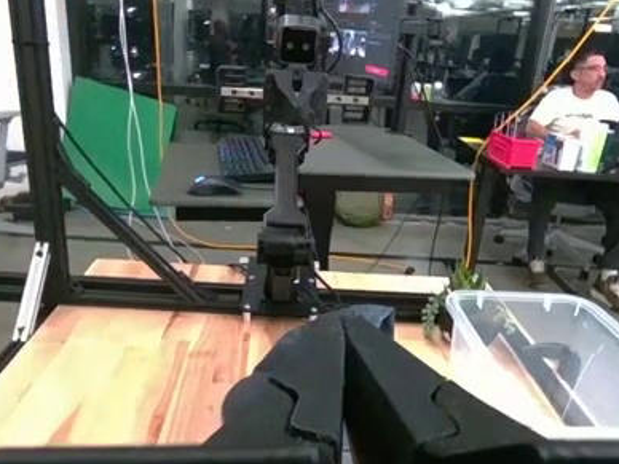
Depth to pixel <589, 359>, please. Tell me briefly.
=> Looks like 615 mm.
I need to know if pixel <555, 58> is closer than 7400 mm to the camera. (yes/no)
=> yes
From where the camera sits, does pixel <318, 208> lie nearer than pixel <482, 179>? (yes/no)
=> yes
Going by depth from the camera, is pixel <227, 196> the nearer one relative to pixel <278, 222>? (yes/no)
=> no
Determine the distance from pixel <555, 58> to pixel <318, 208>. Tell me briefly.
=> Estimated: 3060 mm.
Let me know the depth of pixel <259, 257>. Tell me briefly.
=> 815 mm or so.
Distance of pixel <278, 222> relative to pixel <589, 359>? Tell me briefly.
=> Around 458 mm.
